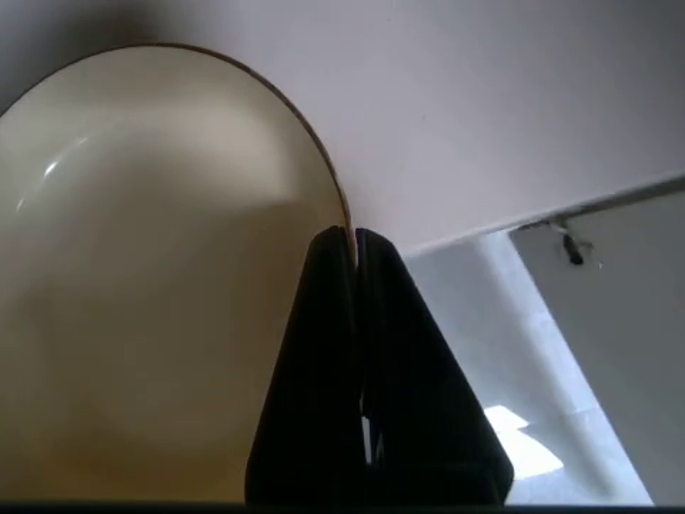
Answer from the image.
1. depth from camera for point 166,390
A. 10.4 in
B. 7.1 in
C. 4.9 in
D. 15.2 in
B
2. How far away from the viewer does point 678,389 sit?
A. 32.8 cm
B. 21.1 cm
A
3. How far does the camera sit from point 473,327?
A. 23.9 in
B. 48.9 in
A
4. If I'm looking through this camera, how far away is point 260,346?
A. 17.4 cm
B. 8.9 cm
A
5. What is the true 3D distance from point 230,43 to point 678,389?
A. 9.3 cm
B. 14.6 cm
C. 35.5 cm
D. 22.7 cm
C
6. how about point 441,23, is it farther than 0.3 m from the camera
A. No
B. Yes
A
